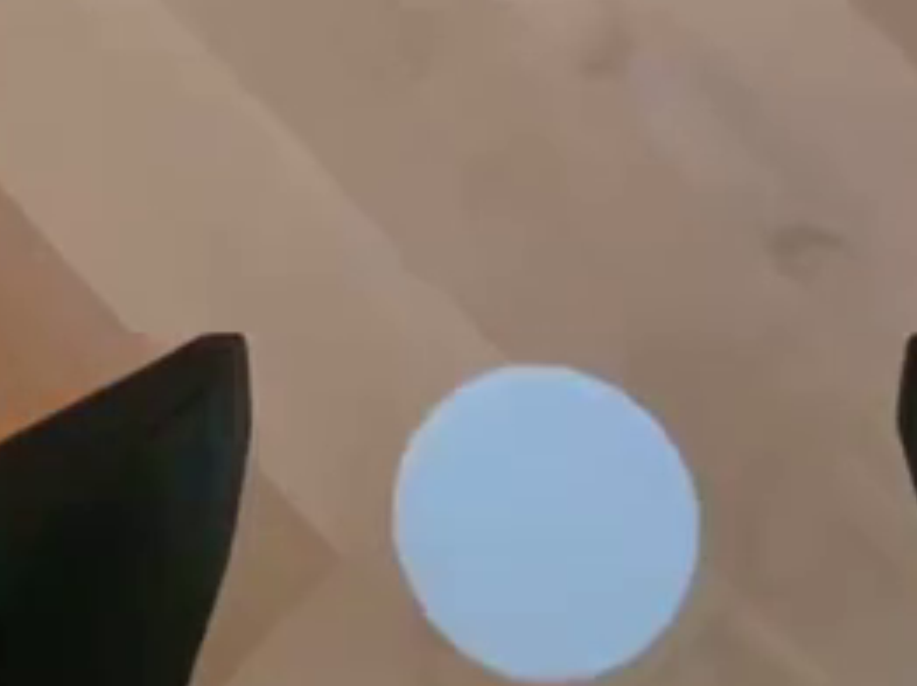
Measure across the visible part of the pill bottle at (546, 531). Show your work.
Physical span: about 5.5 cm
Endpoints: (546, 369), (546, 680)
Apparent span = 680 - 369 = 311 px
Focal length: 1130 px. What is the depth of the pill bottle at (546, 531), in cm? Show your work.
Depth = focal length * physical span / apparent span = 1130 * 5.5 / 311 = 20.0 cm
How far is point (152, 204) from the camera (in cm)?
22.2
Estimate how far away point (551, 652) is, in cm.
19.9
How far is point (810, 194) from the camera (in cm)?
21.9
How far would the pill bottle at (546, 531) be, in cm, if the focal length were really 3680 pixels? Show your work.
Depth = focal length * physical span / apparent span = 3680 * 5.5 / 311 = 65.1 cm
